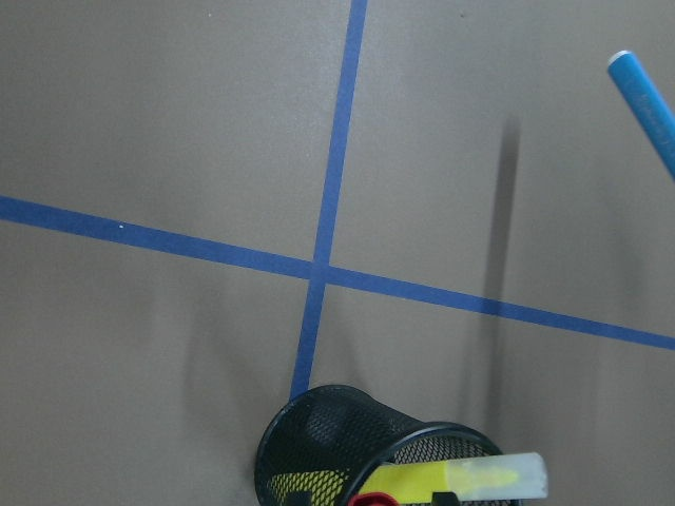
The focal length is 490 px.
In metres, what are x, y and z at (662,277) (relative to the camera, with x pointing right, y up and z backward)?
(0.266, -0.019, -0.399)

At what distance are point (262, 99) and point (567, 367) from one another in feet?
0.903

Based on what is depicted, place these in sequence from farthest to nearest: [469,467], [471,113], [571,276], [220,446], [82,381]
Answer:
1. [571,276]
2. [471,113]
3. [220,446]
4. [82,381]
5. [469,467]

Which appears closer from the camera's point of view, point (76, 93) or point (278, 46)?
point (76, 93)

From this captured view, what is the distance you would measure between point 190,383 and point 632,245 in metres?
0.344

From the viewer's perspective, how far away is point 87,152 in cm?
22.5

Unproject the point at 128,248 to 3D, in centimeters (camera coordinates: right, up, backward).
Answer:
(-9.8, 0.3, -23.0)

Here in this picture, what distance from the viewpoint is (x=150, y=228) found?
0.770 feet

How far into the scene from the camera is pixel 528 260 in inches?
13.24

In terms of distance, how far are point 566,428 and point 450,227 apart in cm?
17.1

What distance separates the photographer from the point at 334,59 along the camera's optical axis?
0.281m

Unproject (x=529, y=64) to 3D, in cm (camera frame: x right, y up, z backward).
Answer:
(13.6, 13.5, -34.6)

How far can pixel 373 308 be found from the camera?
0.284m

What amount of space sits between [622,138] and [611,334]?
0.505 feet

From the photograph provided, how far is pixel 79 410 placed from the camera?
0.219 meters

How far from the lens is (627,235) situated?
0.382 meters

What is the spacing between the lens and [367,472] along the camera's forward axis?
0.186 metres

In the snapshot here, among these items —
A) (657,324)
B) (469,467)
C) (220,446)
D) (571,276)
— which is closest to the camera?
(469,467)

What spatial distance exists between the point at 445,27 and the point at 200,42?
0.159 metres

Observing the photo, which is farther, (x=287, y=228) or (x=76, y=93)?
(x=287, y=228)

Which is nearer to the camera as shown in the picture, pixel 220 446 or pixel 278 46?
pixel 220 446

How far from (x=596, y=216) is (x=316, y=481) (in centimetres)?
29.0

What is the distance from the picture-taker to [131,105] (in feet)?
0.767
